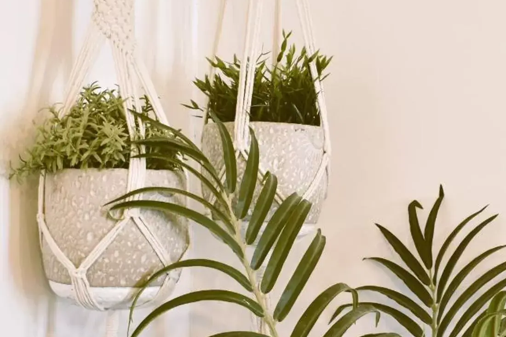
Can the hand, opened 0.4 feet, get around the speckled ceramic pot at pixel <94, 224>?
no
